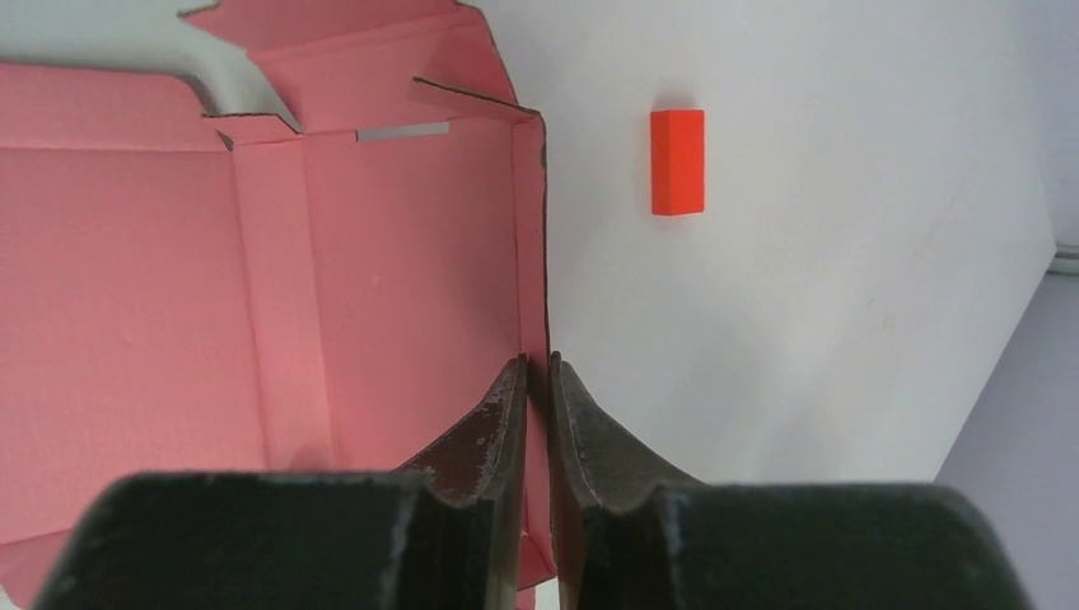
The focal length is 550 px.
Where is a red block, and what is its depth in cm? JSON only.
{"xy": [677, 162], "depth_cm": 26.8}
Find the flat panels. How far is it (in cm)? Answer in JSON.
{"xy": [153, 253], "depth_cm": 17.2}
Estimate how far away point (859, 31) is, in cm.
34.2
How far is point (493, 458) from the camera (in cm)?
8.1
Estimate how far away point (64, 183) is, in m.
0.157
